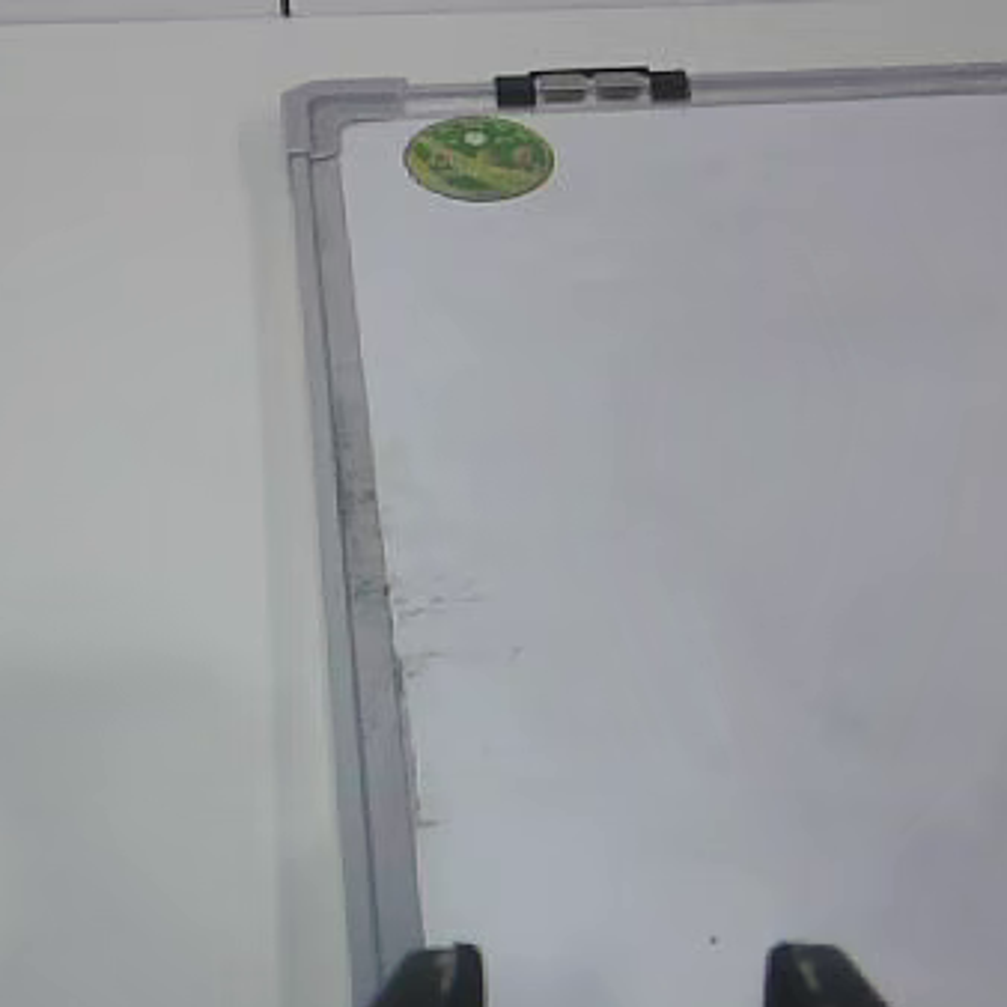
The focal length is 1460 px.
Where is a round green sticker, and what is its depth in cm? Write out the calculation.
Position in the image: (487, 156)
Edges: (406, 159), (552, 159)
Span in the image = 552 - 406 = 146 px
Actual span: about 5.4 cm
Depth = focal length * actual span / span in the image = 1460 * 5.4 / 146 = 54.0 cm
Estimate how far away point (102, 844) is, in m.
0.360
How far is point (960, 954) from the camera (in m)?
0.346
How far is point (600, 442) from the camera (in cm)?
45.1
